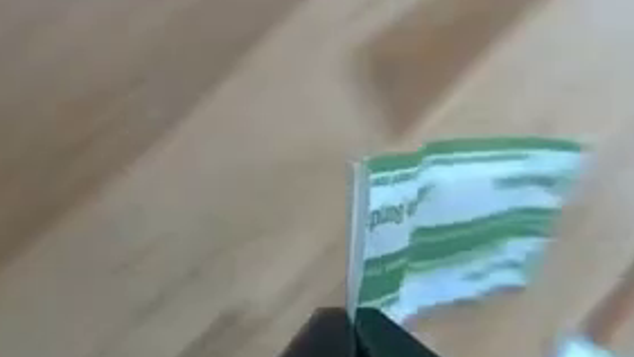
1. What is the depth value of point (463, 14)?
Around 141 mm.
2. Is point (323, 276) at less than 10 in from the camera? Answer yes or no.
yes
